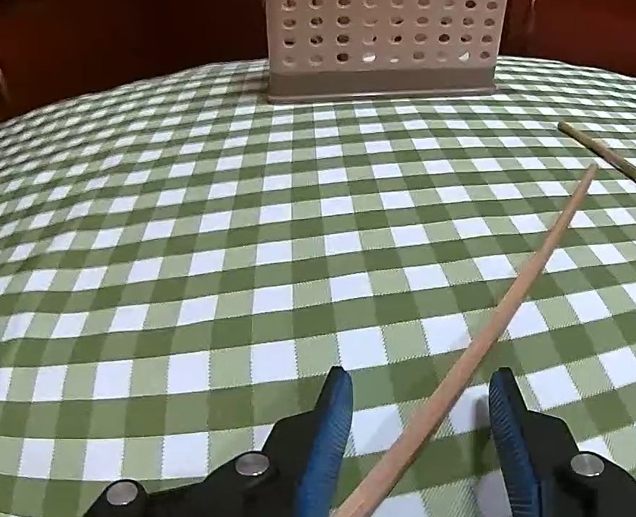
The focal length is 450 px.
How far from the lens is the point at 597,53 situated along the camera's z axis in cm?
55.4

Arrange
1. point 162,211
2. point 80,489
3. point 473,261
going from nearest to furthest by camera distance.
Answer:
point 80,489, point 473,261, point 162,211

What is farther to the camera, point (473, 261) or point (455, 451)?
point (473, 261)

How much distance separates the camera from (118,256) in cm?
19.3

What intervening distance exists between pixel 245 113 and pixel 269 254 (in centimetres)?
16.8

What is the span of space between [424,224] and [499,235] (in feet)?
0.111

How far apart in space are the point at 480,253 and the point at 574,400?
0.075m

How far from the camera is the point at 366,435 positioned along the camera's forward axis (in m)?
0.119

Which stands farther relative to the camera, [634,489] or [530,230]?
[530,230]

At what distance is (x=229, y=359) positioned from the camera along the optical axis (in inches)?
5.63

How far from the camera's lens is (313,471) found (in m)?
0.075

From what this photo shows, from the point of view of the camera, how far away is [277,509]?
0.066 meters

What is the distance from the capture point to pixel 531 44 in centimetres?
58.9

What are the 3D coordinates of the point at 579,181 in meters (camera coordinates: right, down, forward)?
(0.146, -0.046, 0.219)

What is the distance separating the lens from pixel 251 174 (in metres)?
0.239

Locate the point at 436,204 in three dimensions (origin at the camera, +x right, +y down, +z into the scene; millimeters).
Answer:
(56, -26, 205)

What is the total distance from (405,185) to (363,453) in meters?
0.142

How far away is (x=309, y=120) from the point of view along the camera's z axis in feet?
0.958

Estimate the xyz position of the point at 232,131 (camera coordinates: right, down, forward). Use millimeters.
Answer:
(-60, -84, 288)

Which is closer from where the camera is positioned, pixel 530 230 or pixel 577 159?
pixel 530 230

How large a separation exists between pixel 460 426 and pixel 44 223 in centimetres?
23.8

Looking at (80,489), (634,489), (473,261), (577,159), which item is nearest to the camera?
(634,489)

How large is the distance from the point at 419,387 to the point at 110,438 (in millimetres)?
100
